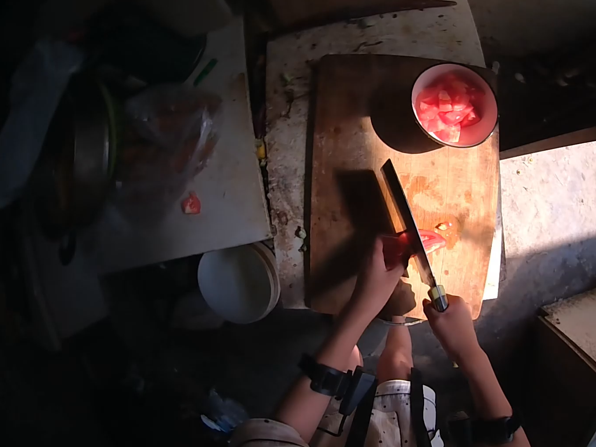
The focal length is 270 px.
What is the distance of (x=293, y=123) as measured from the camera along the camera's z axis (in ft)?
1.58

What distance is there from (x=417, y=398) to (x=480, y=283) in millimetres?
320

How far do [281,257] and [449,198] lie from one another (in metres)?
0.33

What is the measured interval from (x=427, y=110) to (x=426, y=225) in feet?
0.64

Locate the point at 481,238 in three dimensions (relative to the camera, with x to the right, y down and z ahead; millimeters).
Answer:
(326, 23, 404)

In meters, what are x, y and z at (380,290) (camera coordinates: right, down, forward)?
(0.112, 0.092, 0.352)

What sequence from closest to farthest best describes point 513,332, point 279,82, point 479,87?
point 479,87 → point 279,82 → point 513,332

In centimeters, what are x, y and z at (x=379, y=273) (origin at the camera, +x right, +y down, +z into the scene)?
(11.3, 7.0, 36.1)

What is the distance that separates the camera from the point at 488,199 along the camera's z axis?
0.39 metres

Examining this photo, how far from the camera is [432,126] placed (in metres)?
0.36

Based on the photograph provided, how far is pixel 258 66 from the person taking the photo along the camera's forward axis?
50.1 cm

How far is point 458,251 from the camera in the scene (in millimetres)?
418

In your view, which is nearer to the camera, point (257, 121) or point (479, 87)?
point (479, 87)

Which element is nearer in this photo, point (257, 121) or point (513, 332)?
point (257, 121)

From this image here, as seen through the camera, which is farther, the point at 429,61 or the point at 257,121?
the point at 257,121

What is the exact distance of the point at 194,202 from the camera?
19.36 inches

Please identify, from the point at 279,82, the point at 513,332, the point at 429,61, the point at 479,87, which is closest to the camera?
the point at 479,87

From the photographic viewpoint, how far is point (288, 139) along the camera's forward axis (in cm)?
48.8

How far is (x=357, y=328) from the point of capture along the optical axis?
13.06 inches

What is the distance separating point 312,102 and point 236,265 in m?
1.04

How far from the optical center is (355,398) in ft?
1.00

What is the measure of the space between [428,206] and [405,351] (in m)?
0.53

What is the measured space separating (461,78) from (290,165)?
33.4 centimetres
